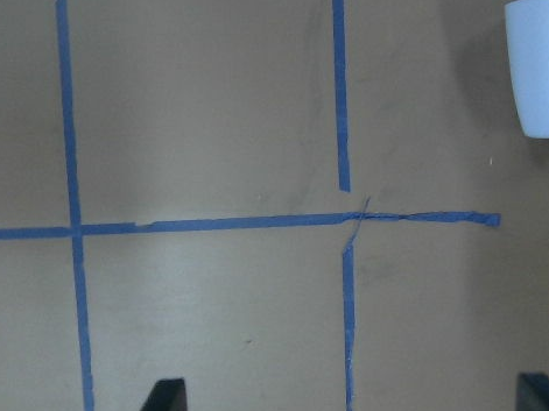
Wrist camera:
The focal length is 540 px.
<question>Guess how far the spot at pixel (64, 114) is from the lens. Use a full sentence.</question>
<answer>Measured from the camera, the spot at pixel (64, 114) is 0.491 m away.</answer>
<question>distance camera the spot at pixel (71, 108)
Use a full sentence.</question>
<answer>The spot at pixel (71, 108) sits 0.489 m from the camera.</answer>
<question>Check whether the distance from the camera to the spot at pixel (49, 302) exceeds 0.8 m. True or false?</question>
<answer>false</answer>
